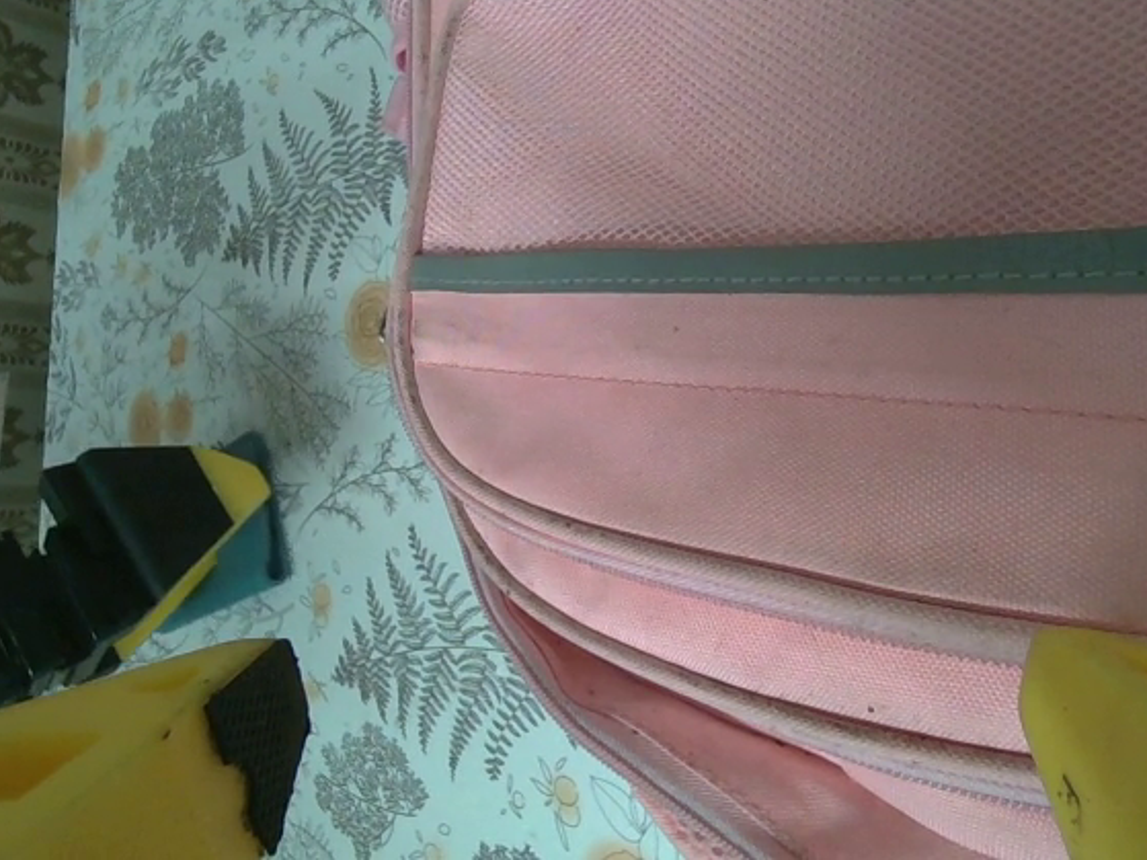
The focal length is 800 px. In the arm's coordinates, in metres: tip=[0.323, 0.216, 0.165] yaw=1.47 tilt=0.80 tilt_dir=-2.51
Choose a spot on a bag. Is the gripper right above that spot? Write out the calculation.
Bag: at (846, 325)
Spot straight below the gripper: (801, 616)
Error right in the image ≈ 0.005 m
Error up in the image ≈ 0.048 m
Image right, in the arm's axes = (cos(yaw), sin(yaw)) = (cos(1.47), sin(1.47)) = (0.101, 0.995)
Image up, in the arm's axes = (-sin(yaw), cos(yaw)) = (-0.995, 0.101)
Move = error right × image right + error up × image up = 0.005 × (0.101, 0.995) + 0.048 × (-0.995, 0.101) = (-0.047, 0.010) m
New position = tip + move = (0.323, 0.216) + (-0.047, 0.010) = (0.276, 0.226) m
Length of the move = √((-0.047)² + 0.010²) = 0.048 m
Lined up (within 0.02 m)? 0.048 ≥ 0.02, so no
